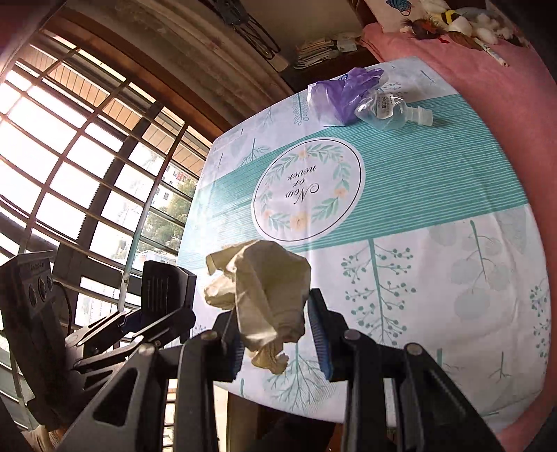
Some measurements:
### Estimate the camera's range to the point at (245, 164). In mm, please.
~446 millimeters

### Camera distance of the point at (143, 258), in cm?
~62 centimeters

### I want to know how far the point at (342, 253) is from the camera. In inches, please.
~10 inches

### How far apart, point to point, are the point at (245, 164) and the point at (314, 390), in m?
~0.44 meters

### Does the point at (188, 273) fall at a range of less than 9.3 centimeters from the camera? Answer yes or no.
no

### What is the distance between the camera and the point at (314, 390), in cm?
~20 centimeters

